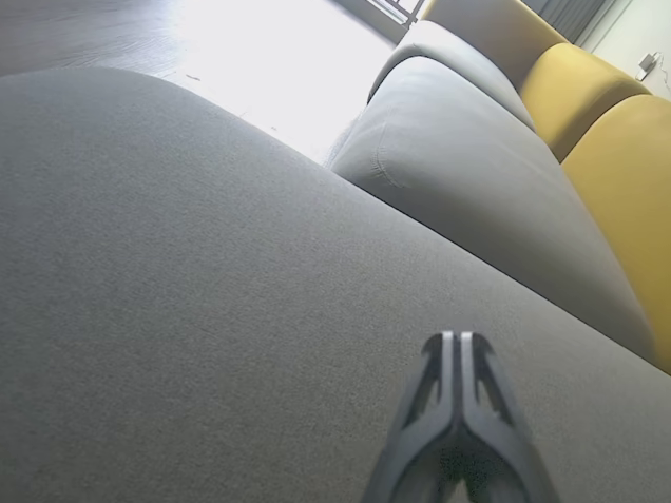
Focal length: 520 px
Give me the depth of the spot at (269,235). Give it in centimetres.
34.9
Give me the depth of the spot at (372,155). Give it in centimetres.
71.2
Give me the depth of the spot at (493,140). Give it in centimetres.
102.4
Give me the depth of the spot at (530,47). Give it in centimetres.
239.4
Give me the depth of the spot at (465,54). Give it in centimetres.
195.7
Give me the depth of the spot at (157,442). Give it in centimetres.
21.5
